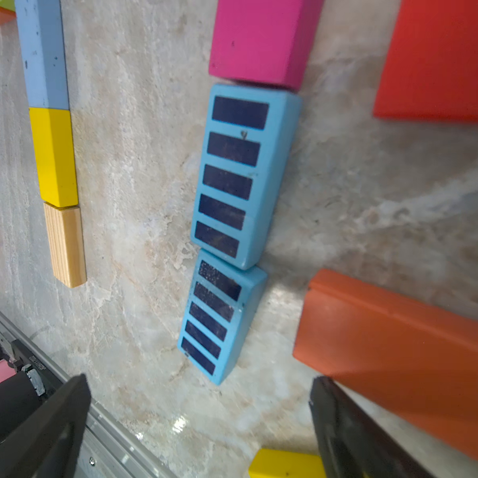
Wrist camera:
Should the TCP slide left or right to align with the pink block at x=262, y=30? right
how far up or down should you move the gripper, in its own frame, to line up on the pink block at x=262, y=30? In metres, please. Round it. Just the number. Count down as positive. -0.10
